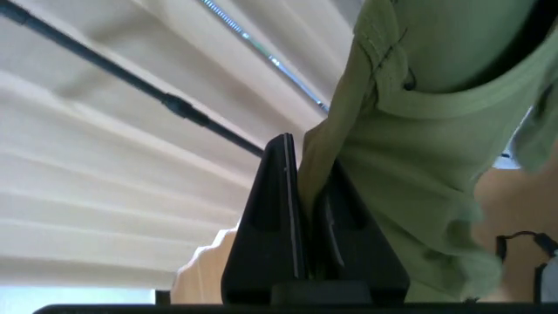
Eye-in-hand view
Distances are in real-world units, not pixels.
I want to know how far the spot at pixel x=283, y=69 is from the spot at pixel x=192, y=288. 51 in
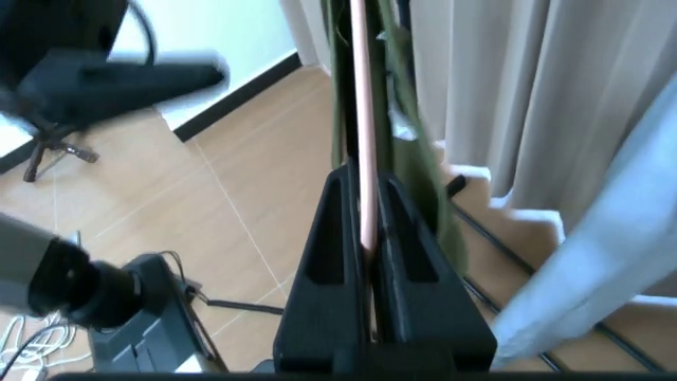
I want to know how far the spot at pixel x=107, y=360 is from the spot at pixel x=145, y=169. 62 in
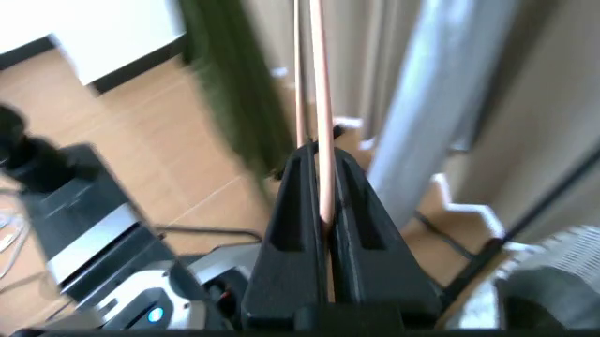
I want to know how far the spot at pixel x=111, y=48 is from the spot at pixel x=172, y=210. 45 in
